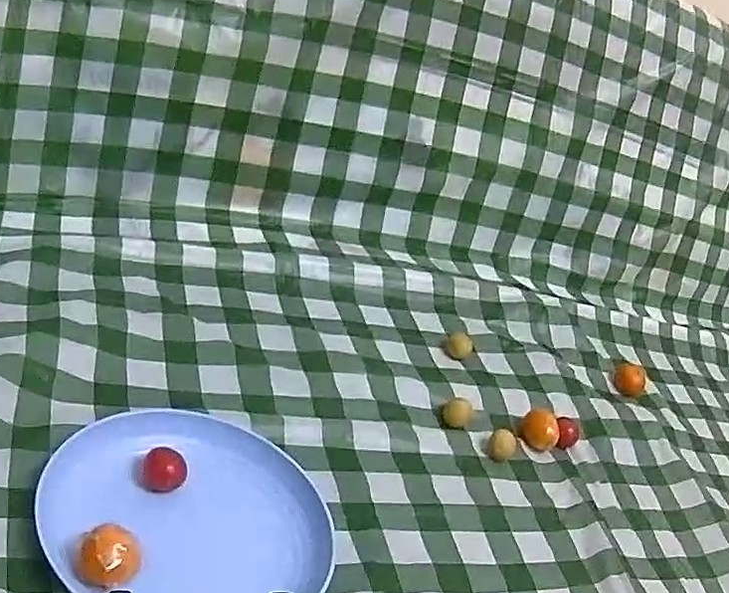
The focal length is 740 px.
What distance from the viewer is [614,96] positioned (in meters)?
0.901

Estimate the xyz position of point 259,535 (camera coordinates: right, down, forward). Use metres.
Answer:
(-0.069, 0.160, 0.474)

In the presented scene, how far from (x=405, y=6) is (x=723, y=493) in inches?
24.75

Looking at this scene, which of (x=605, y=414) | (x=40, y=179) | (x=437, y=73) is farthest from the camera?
(x=437, y=73)

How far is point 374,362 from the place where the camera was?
69.1 centimetres

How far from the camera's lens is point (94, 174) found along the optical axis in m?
0.737

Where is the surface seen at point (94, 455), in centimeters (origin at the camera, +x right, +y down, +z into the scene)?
(-18.2, 10.6, 47.0)

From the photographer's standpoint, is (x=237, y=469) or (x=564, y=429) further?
(x=564, y=429)

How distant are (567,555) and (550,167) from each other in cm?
50.4

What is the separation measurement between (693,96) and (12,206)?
34.56 inches

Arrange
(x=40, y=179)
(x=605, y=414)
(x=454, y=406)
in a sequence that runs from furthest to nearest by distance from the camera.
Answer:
1. (x=605, y=414)
2. (x=40, y=179)
3. (x=454, y=406)

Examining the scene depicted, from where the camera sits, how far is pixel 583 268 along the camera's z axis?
3.214 ft

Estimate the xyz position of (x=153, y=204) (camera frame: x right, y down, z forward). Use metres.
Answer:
(-0.224, -0.104, 0.777)

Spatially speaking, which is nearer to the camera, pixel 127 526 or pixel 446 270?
pixel 127 526

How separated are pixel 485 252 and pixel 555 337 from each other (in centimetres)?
15.2

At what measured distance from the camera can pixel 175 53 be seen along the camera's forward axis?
71.3 cm

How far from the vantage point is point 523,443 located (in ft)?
2.239

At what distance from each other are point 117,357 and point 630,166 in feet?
2.323

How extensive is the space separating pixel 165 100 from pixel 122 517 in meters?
0.454

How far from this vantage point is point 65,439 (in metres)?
0.482

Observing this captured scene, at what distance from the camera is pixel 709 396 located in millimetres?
905

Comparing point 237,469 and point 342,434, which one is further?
point 342,434

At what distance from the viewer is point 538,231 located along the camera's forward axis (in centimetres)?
94.1
